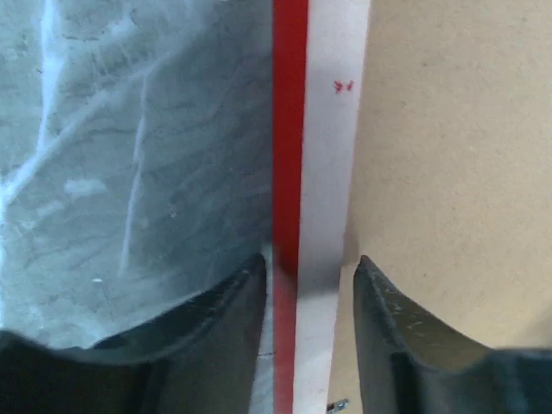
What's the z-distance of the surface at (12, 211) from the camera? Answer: 11.3 centimetres.
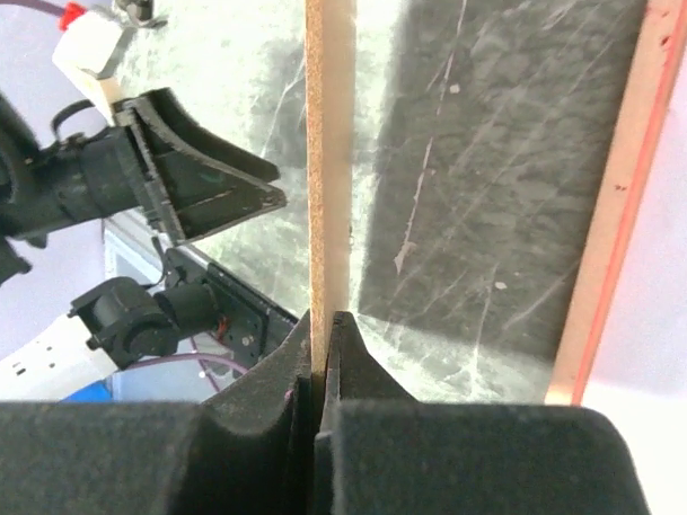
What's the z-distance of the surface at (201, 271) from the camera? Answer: 60.4 centimetres.
